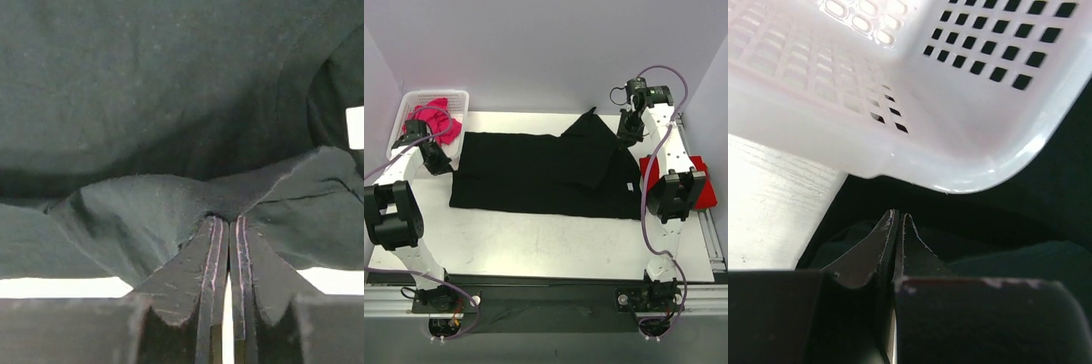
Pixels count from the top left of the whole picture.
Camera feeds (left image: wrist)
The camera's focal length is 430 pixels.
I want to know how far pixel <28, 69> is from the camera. Depth: 32.5 cm.
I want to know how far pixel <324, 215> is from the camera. Depth: 33.0 cm.
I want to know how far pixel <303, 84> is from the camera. Depth: 28.8 cm.
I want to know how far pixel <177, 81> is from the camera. Depth: 30.7 cm.
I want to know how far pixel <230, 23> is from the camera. Depth: 27.9 cm.
